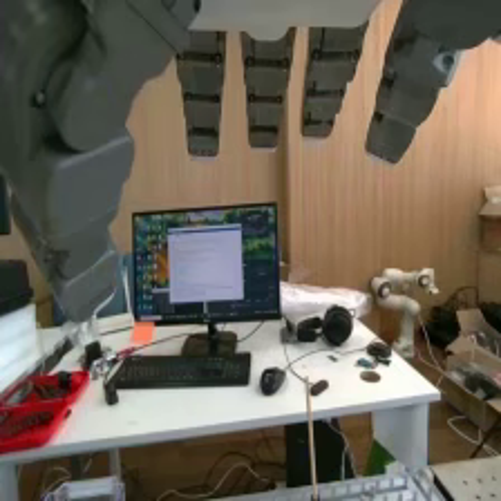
Operator: wondering how long the monitor is
A) 53.0 cm
B) 98.5 cm
Robot: A
Operator: How far back from the lens is the monitor?
A) 112.8 cm
B) 75.2 cm
Robot: A
